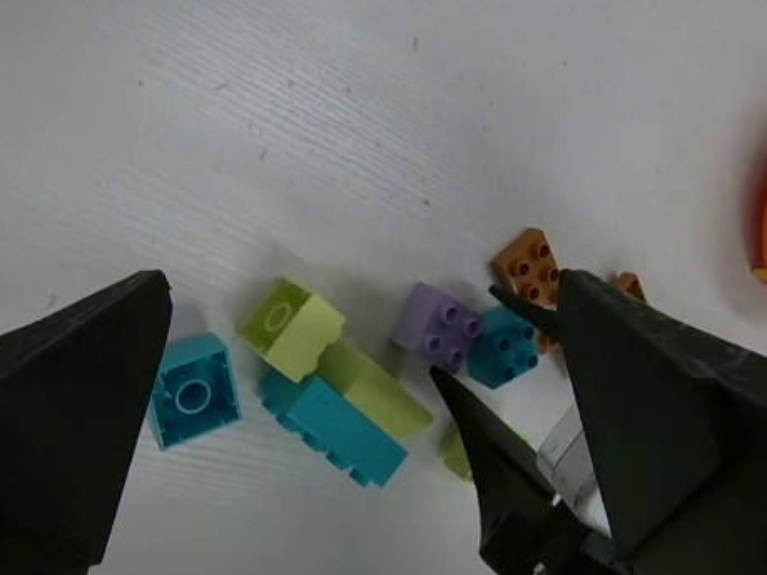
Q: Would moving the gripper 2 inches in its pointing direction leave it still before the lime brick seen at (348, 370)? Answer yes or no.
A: no
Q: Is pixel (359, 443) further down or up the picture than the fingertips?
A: down
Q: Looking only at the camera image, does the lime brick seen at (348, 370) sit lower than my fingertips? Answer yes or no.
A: yes
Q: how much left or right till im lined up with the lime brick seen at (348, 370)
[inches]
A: left: 0.3 inches
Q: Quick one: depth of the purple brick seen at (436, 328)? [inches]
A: 11.9 inches
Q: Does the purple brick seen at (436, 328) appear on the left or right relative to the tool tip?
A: right
